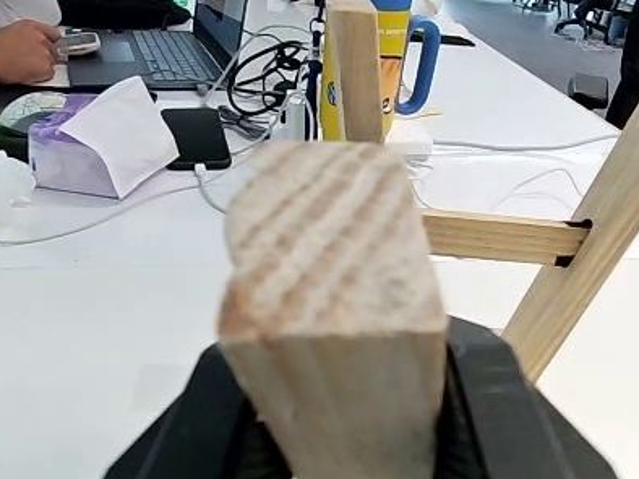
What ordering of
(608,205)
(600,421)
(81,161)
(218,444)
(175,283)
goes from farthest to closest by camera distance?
(81,161)
(175,283)
(600,421)
(608,205)
(218,444)

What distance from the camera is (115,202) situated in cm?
53.2

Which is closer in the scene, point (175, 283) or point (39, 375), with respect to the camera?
point (39, 375)

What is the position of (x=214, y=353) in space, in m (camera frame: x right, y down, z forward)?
(-0.016, 0.017, 0.074)

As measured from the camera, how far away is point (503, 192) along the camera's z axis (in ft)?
1.968

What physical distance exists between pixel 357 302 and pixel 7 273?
17.79 inches

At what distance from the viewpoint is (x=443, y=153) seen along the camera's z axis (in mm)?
689

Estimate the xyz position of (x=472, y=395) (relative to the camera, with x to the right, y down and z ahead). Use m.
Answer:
(0.020, 0.020, 0.061)

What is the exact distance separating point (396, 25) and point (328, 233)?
477 mm

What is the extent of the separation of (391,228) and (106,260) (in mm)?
431

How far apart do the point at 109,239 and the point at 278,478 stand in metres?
0.450

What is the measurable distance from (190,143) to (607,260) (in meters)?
0.561

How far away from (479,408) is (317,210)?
3.3 cm

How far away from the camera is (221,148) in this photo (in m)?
0.638

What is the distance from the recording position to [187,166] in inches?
23.76

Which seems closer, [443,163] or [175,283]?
[175,283]

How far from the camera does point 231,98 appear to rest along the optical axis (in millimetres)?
778

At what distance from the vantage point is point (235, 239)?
6.4cm

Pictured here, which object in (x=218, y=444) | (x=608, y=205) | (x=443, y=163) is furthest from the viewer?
(x=443, y=163)

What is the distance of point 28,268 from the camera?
431mm

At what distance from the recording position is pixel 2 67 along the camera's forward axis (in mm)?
756

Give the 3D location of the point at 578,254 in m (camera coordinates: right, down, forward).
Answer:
(0.089, 0.005, 0.164)

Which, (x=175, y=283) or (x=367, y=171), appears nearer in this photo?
(x=367, y=171)
